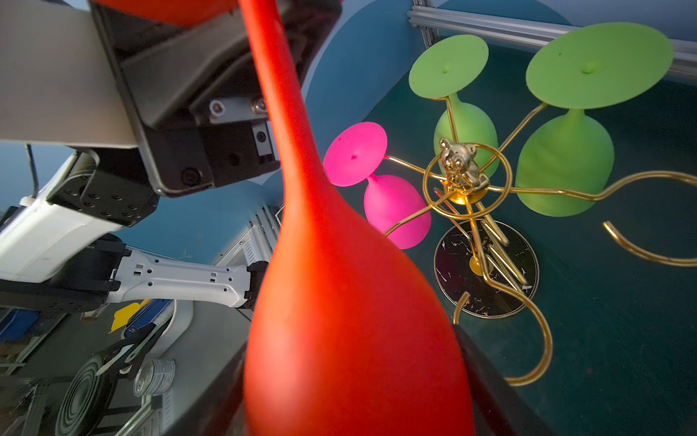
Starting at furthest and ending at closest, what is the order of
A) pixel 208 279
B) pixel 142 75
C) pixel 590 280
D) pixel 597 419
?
pixel 208 279
pixel 590 280
pixel 597 419
pixel 142 75

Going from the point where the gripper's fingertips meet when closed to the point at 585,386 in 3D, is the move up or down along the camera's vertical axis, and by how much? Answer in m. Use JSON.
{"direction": "down", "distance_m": 0.175}

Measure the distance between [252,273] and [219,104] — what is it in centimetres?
45.1

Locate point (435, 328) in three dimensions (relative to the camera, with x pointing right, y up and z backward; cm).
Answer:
(2.5, -3.5, -7.1)

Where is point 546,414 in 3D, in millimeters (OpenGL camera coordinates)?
(257, -265, -322)

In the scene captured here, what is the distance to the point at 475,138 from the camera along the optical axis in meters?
0.294

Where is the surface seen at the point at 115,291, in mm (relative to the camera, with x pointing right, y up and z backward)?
(-346, -127, -360)

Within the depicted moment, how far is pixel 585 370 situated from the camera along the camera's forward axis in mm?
321

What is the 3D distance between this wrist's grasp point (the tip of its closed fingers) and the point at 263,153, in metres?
0.094

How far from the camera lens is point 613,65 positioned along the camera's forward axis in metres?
0.170

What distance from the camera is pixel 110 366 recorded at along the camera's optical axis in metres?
0.671

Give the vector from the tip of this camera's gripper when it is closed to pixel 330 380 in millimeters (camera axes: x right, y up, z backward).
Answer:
(-4, 10, 36)

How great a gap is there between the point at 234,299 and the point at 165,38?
47.0cm

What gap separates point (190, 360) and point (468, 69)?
88.6 cm

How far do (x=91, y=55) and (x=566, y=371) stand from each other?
1.728ft

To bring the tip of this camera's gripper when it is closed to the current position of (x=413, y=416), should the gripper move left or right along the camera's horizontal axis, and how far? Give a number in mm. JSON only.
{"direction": "right", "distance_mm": 17}

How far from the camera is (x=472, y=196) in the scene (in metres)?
0.201

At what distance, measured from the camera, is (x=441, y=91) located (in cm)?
23.5

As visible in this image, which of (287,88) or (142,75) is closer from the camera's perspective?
(287,88)

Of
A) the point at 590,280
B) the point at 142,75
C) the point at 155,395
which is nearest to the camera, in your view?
the point at 142,75

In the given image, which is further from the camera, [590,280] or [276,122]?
[590,280]

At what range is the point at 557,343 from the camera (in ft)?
1.129

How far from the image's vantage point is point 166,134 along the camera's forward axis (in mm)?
97

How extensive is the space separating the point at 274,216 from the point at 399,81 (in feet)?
1.792

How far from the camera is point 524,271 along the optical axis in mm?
382

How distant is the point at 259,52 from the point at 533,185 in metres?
0.313

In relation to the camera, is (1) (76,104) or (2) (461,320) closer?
(1) (76,104)
